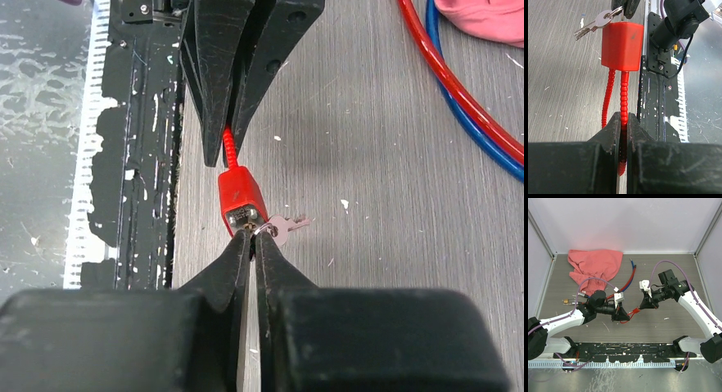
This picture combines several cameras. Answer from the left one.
* **lateral correction for the cloth at 491,20:** right
* **jaw tips to the lock at 239,195 forward along the gripper's axis (mm):** 16
* **the cloth at 491,20 offset from the jaw tips along pointing direction (mm):** 283
* **side offset from the jaws to the lock at 239,195 (mm; use signs: + is left):** +6
